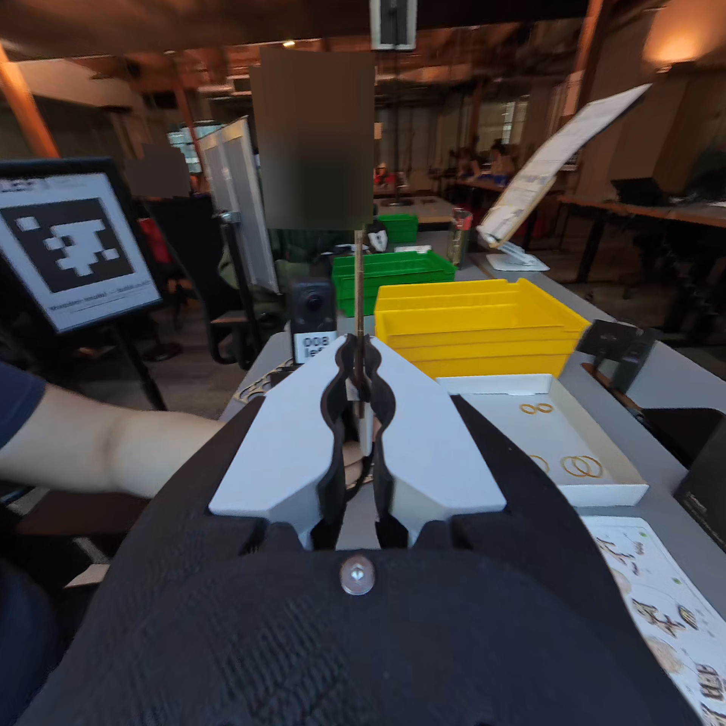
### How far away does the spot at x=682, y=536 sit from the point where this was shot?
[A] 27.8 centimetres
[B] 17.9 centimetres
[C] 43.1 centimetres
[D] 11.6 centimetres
A

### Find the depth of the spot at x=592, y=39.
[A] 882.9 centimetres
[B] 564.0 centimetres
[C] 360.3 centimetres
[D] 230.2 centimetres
C

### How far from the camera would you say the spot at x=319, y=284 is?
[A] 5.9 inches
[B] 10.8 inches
B

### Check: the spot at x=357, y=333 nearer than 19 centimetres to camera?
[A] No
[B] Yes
B

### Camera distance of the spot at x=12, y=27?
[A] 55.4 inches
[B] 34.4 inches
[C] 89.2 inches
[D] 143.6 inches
D

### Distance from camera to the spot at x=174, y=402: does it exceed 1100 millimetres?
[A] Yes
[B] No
A

